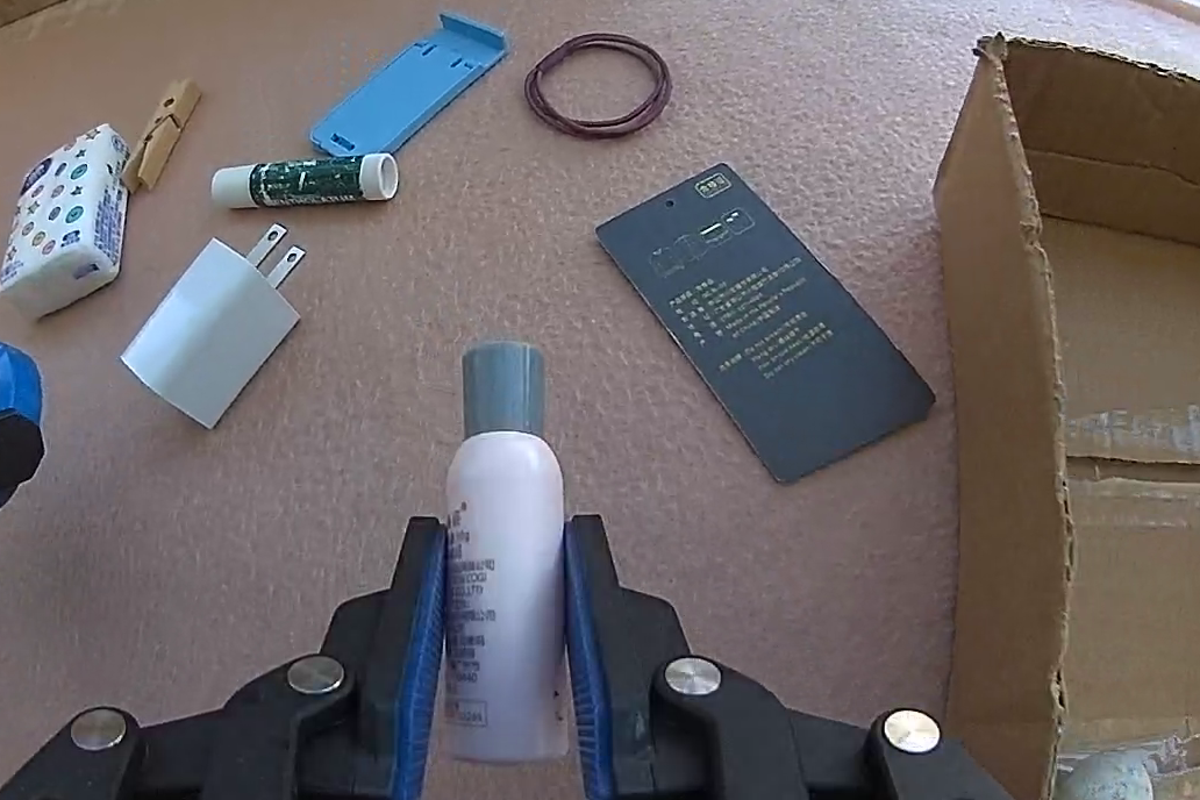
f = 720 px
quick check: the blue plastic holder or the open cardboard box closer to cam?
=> The open cardboard box
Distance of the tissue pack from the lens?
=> About 241 millimetres
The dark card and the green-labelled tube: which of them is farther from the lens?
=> The green-labelled tube
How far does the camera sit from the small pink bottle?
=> About 115 millimetres
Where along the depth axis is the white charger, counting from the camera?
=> About 196 millimetres
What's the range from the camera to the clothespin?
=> About 279 millimetres
